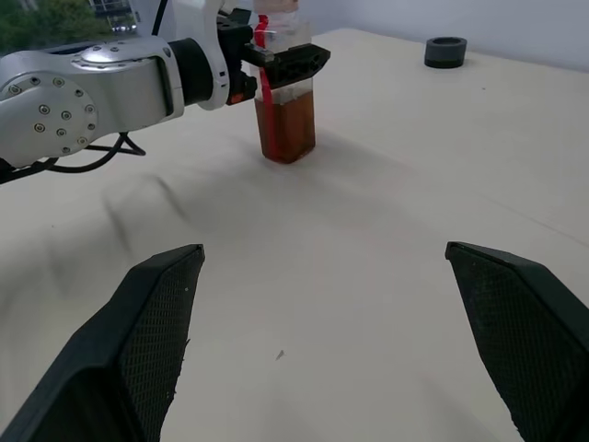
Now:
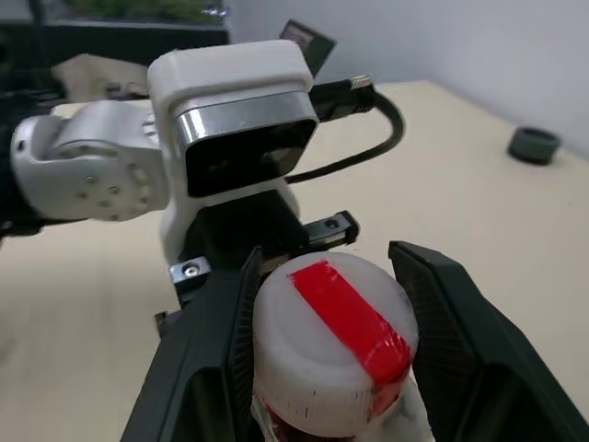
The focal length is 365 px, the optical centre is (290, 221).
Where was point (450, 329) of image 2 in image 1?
on the gripper
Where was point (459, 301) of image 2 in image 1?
on the gripper
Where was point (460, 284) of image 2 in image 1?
on the gripper
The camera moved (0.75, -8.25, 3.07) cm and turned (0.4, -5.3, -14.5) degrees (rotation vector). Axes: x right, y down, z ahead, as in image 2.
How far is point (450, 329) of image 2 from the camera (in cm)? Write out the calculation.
Match in image 1: it moves with the camera, so can't triangulate
Estimated depth ≈ 6.9 cm
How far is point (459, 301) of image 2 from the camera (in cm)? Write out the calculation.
Match in image 1: it moves with the camera, so can't triangulate
Estimated depth ≈ 7.0 cm
